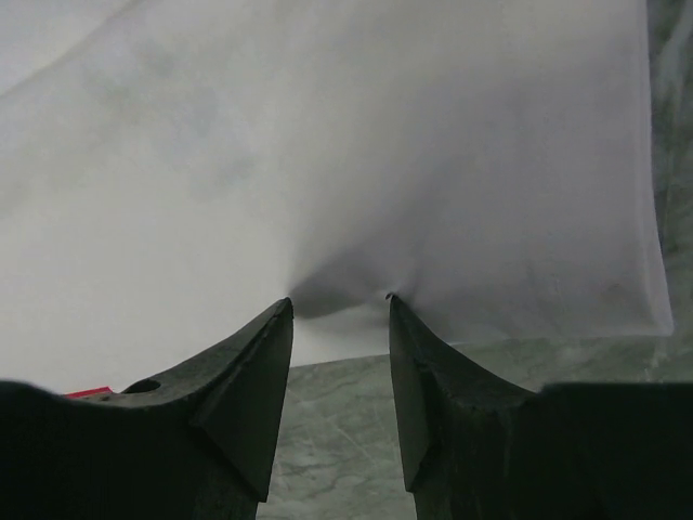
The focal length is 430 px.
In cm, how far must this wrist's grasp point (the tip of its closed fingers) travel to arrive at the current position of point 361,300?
1.0

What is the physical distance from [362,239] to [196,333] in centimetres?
9.0

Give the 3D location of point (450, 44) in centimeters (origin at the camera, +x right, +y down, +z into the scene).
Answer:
(2.4, -5.3, 10.6)

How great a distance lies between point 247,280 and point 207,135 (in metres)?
0.055

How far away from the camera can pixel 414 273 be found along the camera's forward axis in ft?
0.471

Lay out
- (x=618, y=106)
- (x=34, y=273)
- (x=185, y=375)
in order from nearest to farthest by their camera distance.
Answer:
(x=185, y=375) → (x=618, y=106) → (x=34, y=273)

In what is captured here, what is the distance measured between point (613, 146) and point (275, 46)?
0.093 m

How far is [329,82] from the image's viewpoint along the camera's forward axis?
4.63 inches

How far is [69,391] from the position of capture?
0.726 feet

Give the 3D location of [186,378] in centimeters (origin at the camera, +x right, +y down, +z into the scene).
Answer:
(-3.2, 2.3, 8.1)

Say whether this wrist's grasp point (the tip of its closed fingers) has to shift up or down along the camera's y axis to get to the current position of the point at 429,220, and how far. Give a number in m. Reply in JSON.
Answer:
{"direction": "up", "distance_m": 0.030}

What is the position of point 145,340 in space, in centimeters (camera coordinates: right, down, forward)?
(-9.3, 3.7, 18.9)

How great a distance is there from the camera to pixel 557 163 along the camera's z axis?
11.5 centimetres

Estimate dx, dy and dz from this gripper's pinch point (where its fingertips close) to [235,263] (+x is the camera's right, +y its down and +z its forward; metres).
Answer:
(-0.039, -0.016, 0.010)

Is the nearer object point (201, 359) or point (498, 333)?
point (201, 359)

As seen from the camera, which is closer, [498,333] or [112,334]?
[498,333]

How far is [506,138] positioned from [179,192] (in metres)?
0.108

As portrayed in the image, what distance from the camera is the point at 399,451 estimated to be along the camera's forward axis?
19.3 centimetres

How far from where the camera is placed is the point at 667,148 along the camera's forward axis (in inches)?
4.20

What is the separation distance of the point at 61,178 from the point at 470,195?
0.477ft

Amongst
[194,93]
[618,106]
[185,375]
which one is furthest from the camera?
[194,93]

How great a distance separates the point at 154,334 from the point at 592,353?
174 mm

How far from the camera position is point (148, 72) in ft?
0.416

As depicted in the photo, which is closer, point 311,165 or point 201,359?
point 201,359

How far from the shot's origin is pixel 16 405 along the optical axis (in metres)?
0.034

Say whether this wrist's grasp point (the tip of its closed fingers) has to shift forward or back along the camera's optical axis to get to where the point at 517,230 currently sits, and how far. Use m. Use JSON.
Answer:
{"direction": "back", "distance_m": 0.022}

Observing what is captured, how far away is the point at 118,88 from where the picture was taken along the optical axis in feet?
0.432
